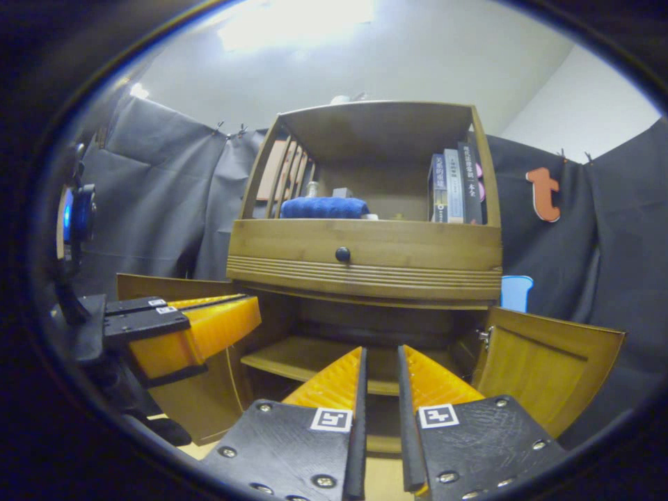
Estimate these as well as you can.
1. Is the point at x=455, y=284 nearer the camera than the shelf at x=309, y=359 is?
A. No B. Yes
B. Yes
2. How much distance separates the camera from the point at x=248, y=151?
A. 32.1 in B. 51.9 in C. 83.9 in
B. 51.9 in
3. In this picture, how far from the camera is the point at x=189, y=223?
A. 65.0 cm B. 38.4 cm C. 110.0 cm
C. 110.0 cm
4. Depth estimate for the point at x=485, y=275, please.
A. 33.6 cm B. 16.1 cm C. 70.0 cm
A. 33.6 cm
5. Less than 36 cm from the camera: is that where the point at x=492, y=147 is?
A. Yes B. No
B. No
